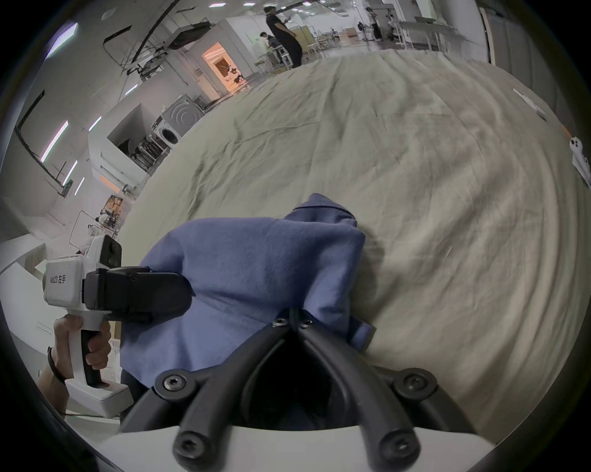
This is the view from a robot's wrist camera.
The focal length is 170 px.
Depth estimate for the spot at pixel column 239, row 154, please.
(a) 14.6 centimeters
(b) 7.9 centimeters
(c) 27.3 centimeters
c
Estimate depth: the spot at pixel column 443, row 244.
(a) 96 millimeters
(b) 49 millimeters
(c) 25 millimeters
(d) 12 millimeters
a
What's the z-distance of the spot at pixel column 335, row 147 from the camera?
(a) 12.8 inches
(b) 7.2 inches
b
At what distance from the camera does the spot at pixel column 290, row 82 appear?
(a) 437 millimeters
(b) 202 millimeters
a
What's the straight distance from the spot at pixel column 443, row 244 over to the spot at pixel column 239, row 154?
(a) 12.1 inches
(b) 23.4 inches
a
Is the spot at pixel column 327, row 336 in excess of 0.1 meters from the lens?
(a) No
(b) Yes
a
